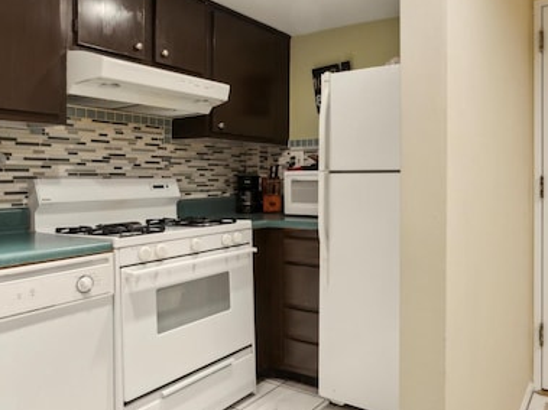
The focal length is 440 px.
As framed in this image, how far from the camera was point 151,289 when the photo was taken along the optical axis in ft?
6.61

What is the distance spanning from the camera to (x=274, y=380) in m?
2.72

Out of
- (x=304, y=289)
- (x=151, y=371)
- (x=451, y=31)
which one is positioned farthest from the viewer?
(x=304, y=289)

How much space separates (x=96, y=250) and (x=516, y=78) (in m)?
1.97

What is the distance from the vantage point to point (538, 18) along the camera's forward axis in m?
2.18

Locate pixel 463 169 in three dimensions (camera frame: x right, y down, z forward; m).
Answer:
(0.55, -0.10, 1.20)

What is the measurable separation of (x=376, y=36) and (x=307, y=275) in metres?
1.62

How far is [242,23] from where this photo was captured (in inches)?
112

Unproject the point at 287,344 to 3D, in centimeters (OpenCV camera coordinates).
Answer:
(9, 80, 264)

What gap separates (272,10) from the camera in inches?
108

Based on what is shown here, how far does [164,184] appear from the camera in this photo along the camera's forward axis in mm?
2739

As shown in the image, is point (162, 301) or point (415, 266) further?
point (162, 301)

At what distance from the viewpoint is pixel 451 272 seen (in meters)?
1.14

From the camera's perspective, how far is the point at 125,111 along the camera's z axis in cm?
263

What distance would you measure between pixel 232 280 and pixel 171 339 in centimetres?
42

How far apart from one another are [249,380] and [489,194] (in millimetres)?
1662

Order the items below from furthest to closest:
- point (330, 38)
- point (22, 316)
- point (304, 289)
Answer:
point (330, 38) → point (304, 289) → point (22, 316)

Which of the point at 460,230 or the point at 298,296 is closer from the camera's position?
the point at 460,230

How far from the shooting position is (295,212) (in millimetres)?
2734

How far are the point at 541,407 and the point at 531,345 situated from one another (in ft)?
1.00

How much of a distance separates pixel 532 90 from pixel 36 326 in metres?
2.51

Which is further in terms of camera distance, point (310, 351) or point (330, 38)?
point (330, 38)

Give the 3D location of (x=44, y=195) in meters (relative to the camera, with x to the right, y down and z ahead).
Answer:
(-1.04, -0.05, 2.25)
